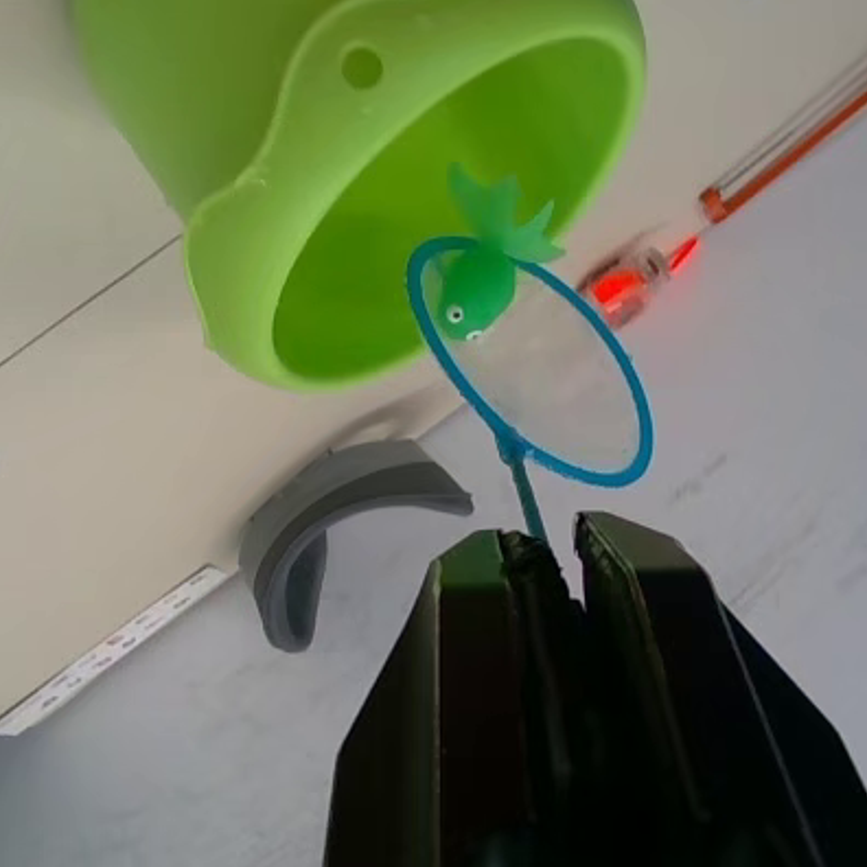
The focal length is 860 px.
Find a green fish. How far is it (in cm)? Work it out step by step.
Location: (478, 281)
Edge pixels: (494, 323), (510, 178)
Size in pixels = √((510 - 494)² + (323 - 178)²) = 146 px
Real size ≈ 2.9 cm
Depth = focal length × real size / size in pixels = 860 × 2.9 / 146 = 17.1 cm
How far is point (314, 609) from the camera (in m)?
0.583
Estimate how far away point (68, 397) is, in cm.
28.5
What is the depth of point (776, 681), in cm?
6.7
